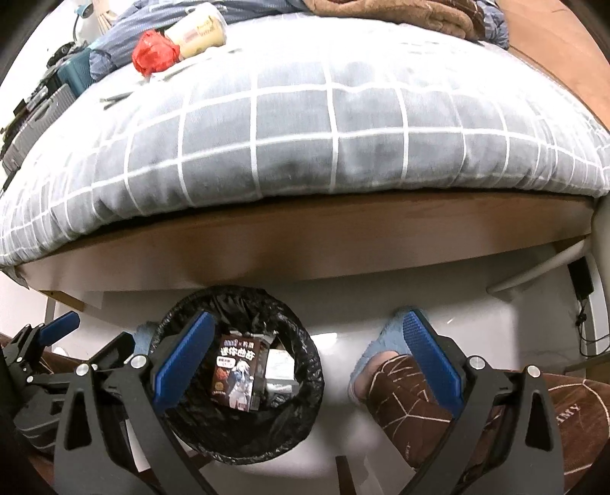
Ranking the point at (183, 176) and the point at (155, 218) by distance from the camera, which comes out farther? Answer in a sentence. -> That would be the point at (155, 218).
From the viewpoint of this shot, is the point at (214, 228) under 20 inches away? Reply YES or NO. -> YES
Tell me: the point at (377, 373) or the point at (152, 177), which is nearer the camera? Answer in a sentence. -> The point at (152, 177) is in front.
What's the camera's distance to the point at (177, 138)? Tell me briefly. -> Approximately 4.9 inches.
I'd like the distance from the camera to the point at (328, 334). Answer in a sentence. -> The camera is 21.2 inches from the point at (328, 334).
How far apart are the point at (155, 218) and the point at (377, 373) in real space, point to point? Answer in a sentence. -> I'd say 16.0 inches.
